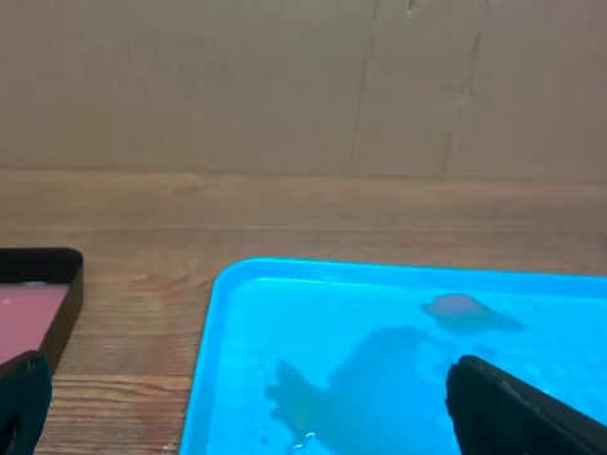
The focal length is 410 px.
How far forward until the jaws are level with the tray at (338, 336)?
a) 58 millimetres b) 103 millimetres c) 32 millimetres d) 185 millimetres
d) 185 millimetres

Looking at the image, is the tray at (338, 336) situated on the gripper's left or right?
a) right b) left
a) right

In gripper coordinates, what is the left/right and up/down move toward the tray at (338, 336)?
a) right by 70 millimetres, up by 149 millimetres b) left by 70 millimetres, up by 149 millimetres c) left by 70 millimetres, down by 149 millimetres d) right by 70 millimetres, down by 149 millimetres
d) right by 70 millimetres, down by 149 millimetres

